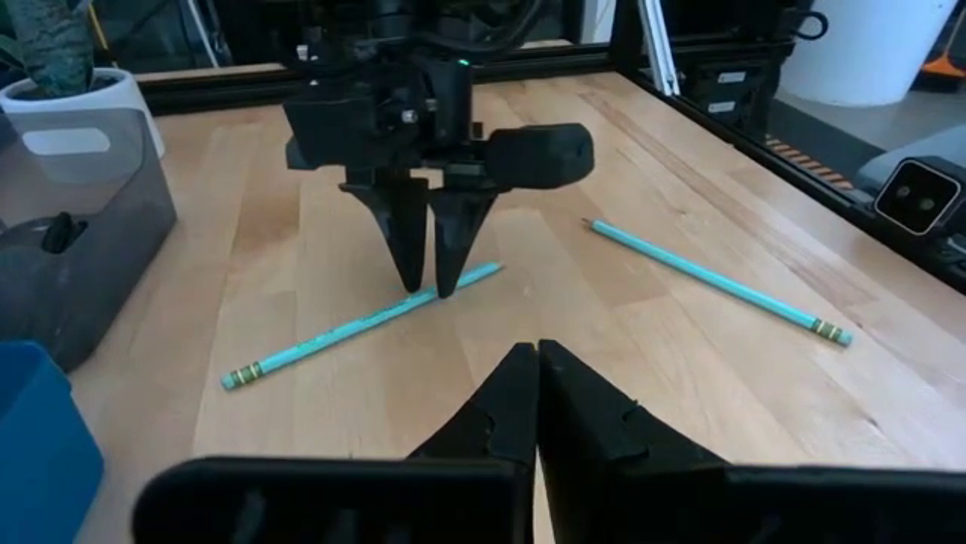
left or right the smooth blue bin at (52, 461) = left
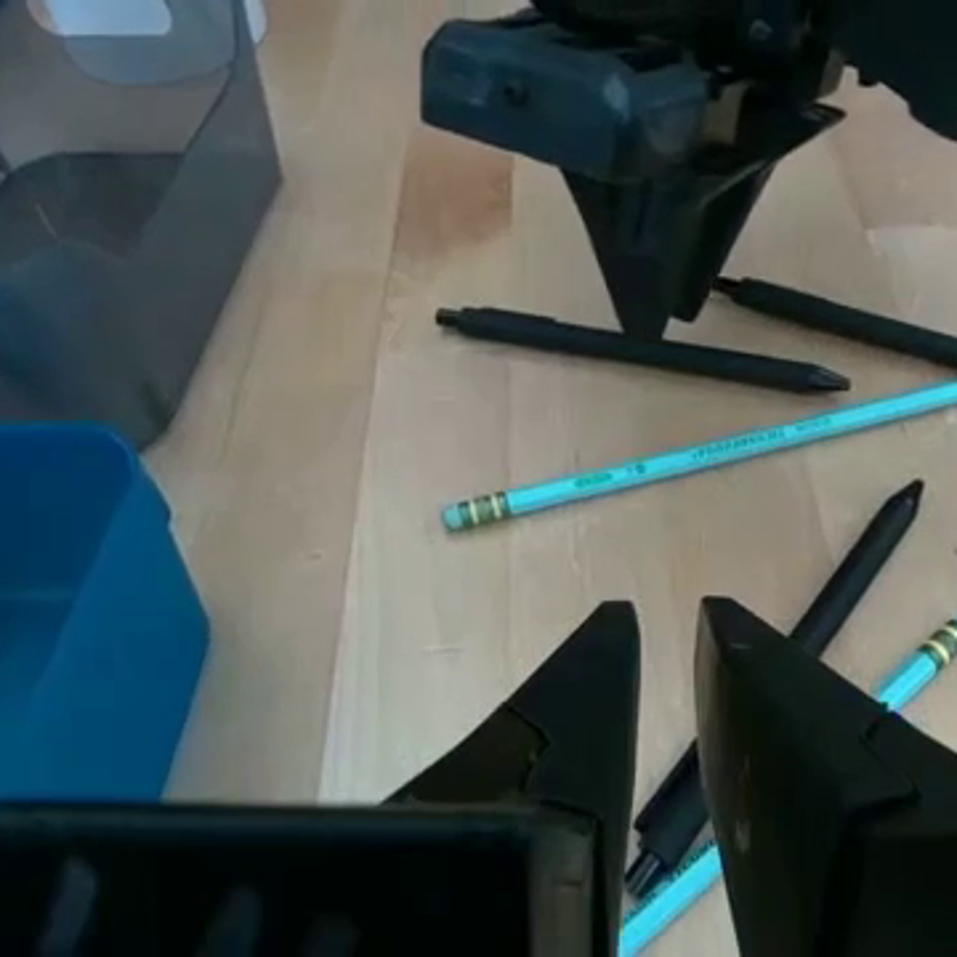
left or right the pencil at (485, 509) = left
